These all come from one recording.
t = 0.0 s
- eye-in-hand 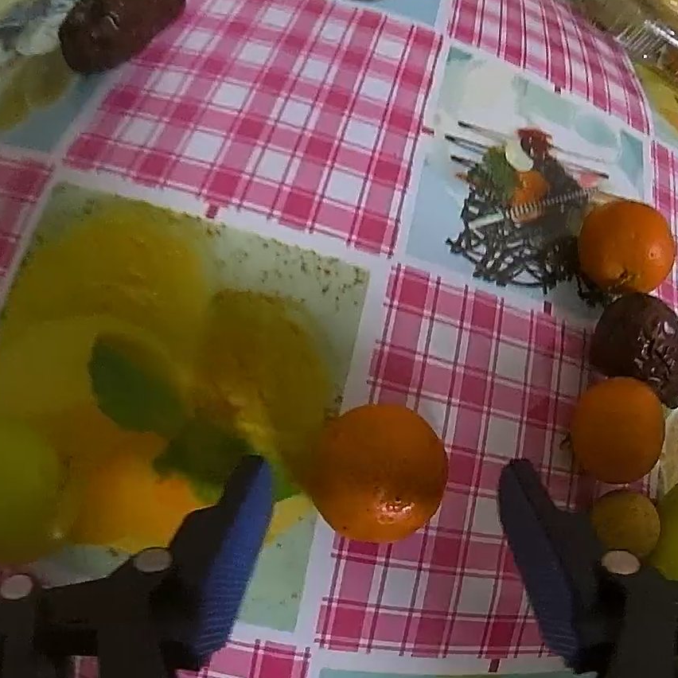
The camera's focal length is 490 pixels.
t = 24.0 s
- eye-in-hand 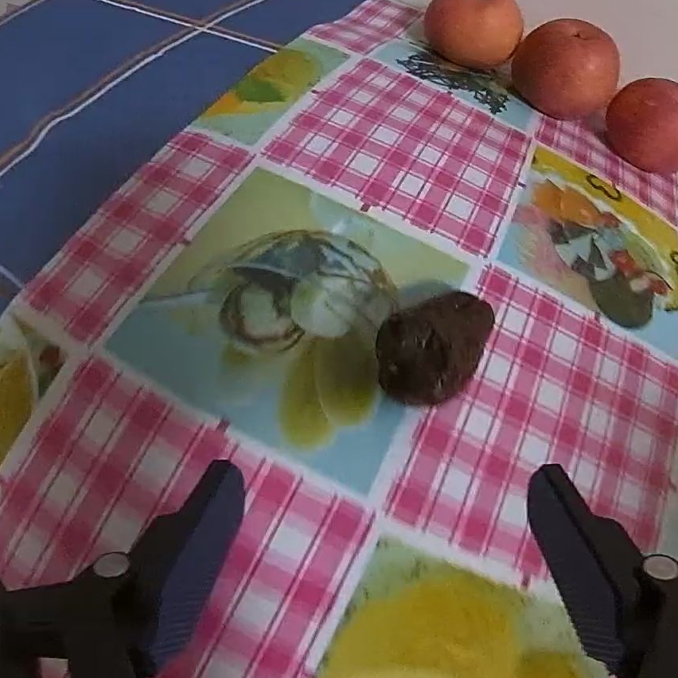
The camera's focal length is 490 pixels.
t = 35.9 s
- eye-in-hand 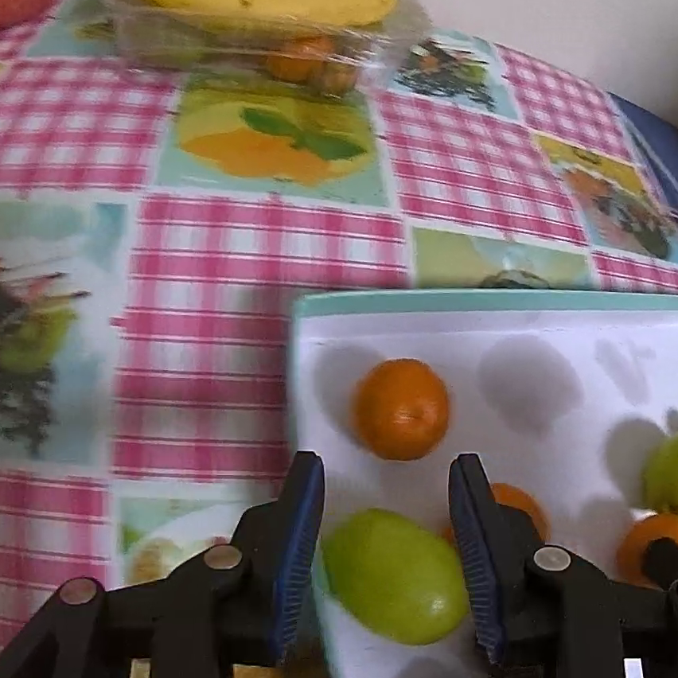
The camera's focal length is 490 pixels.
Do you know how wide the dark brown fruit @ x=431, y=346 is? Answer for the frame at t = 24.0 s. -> 3.8 centimetres
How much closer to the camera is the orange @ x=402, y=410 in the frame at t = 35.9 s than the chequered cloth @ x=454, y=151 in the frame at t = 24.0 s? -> 9.2 centimetres
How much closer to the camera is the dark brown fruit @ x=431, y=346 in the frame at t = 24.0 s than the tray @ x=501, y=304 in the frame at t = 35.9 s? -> 4.7 centimetres
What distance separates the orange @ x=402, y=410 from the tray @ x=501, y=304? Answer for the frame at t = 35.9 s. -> 7.7 centimetres
